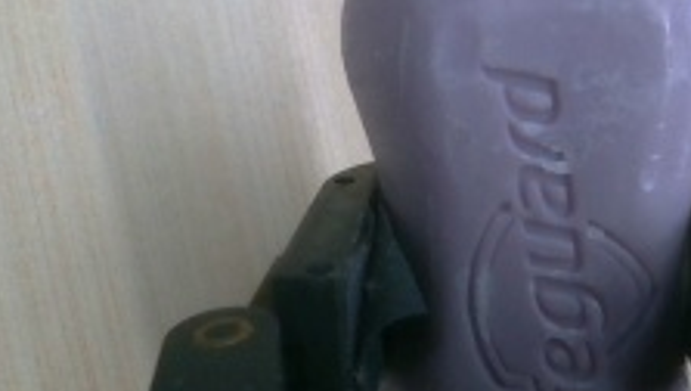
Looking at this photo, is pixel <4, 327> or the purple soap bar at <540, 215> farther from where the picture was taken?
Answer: That's pixel <4, 327>.
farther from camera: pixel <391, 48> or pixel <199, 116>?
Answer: Pixel <199, 116> is deeper.
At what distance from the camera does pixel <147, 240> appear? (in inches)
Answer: I'd estimate 6.0 inches.
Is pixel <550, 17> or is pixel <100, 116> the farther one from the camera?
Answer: That's pixel <100, 116>.
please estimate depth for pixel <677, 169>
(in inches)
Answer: I'd estimate 2.6 inches.
